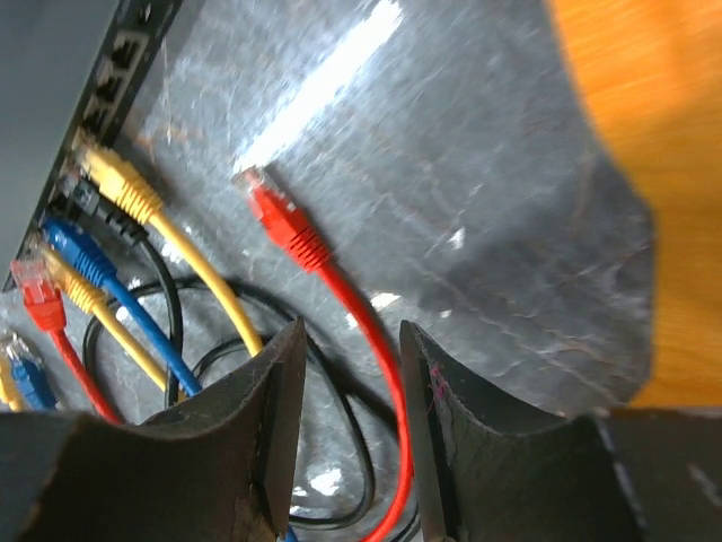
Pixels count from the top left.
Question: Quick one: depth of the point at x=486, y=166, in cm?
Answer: approximately 13.8 cm

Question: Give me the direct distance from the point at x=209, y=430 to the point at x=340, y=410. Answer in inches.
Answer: approximately 5.0 in

